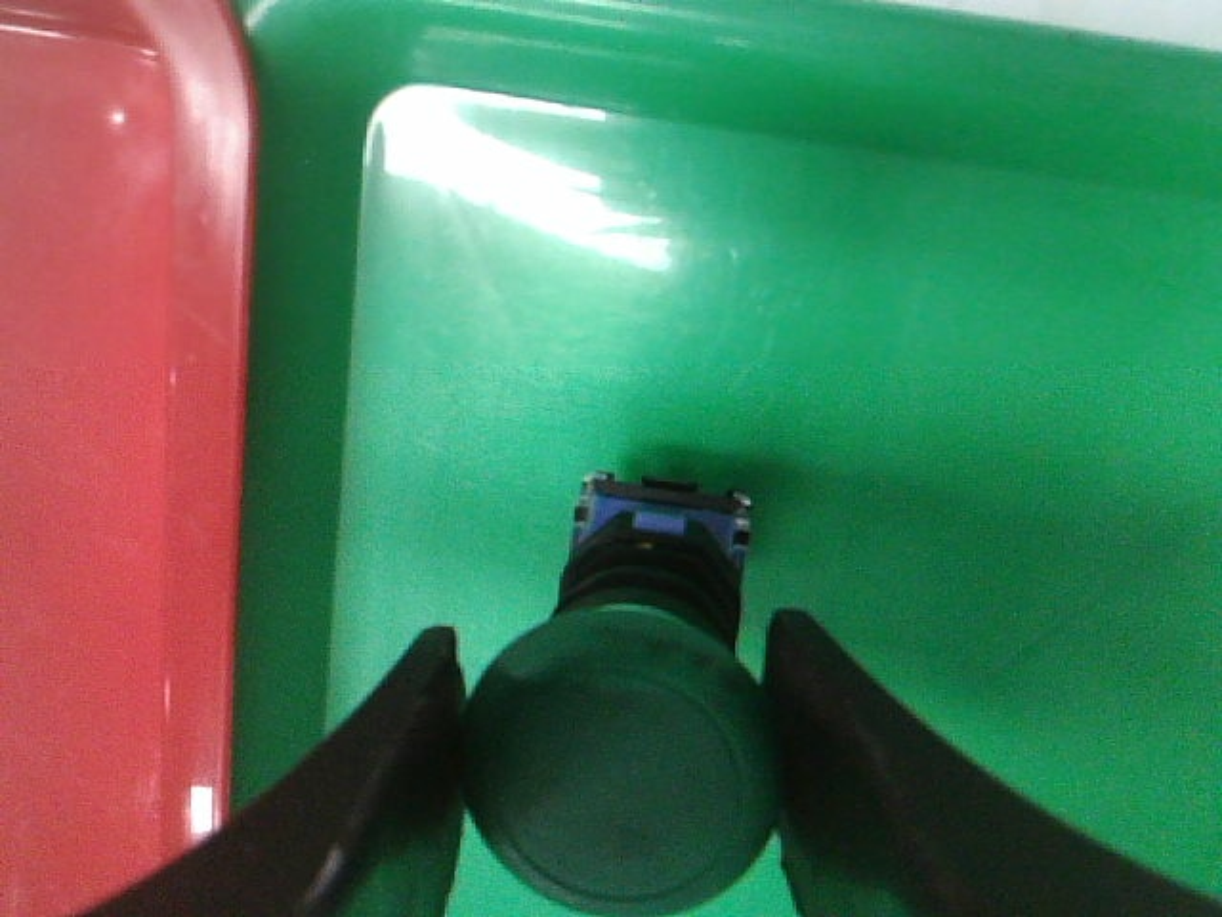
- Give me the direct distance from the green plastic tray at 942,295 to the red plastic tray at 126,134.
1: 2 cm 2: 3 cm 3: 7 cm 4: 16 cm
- 4
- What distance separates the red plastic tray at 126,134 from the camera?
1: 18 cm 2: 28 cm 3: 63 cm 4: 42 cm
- 1
